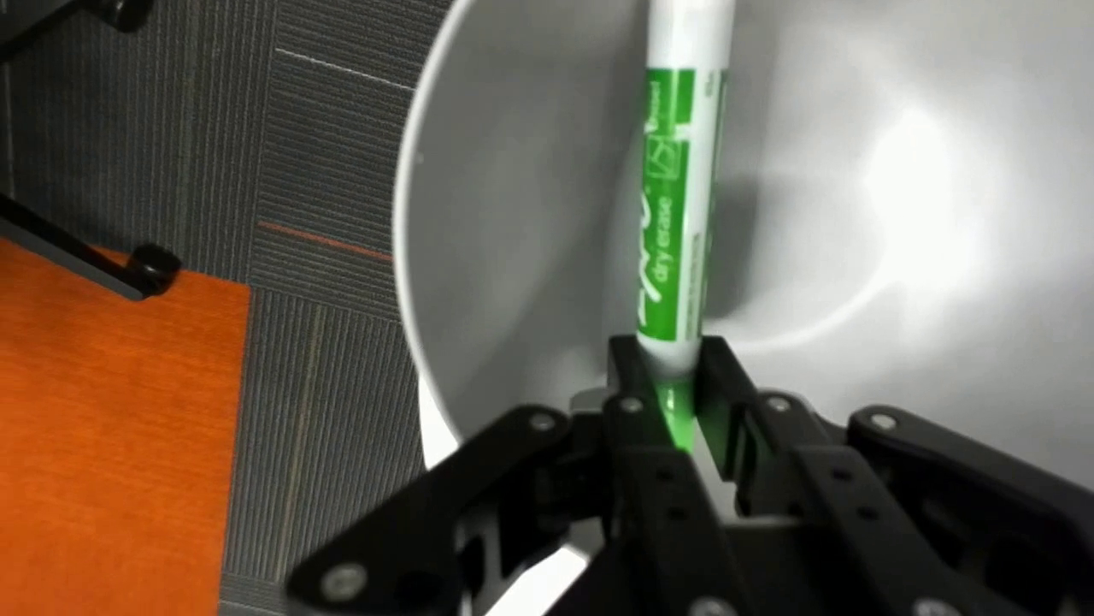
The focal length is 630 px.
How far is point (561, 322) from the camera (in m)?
0.176
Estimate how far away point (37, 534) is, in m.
1.175
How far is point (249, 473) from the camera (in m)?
1.108
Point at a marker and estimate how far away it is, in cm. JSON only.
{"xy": [673, 206], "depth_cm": 13.9}
